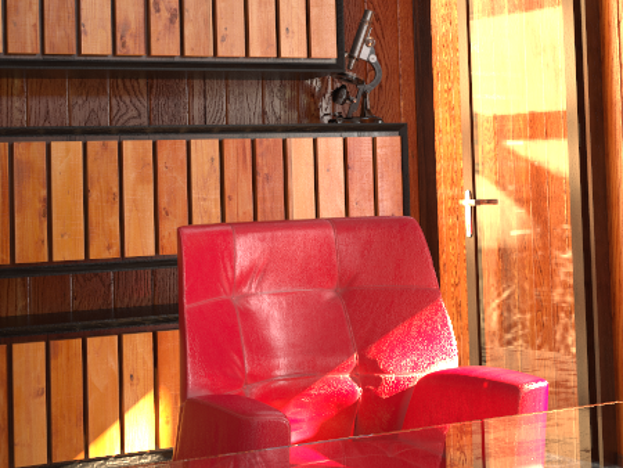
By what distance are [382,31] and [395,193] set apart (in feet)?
2.06

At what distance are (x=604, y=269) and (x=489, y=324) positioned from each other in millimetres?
657

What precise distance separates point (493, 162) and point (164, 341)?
1.84 metres

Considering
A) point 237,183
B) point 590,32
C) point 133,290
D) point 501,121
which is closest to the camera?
point 237,183

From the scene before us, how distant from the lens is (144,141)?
3.33 m

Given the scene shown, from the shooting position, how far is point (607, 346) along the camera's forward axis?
4.31 m

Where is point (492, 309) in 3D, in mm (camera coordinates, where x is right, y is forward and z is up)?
(704, 4795, -293)

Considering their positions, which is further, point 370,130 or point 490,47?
point 490,47

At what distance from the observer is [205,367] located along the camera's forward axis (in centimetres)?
244

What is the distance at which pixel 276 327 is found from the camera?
2.69 m

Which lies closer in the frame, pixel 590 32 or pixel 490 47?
pixel 590 32

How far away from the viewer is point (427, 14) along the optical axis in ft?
13.1

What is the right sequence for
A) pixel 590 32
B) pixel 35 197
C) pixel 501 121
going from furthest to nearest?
pixel 501 121 → pixel 590 32 → pixel 35 197

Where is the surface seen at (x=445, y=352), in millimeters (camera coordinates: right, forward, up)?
(283, 2616, -249)

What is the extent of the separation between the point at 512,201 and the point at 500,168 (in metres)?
0.14

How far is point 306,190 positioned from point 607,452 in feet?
6.04

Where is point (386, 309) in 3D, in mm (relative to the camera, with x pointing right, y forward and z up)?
(164, 2683, -162)

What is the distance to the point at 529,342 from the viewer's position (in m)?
4.63

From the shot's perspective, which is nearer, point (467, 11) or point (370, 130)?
point (370, 130)

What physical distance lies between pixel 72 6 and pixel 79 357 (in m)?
0.92

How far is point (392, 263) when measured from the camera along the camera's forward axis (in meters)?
2.70

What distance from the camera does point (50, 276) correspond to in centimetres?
357

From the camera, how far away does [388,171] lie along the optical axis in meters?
3.62
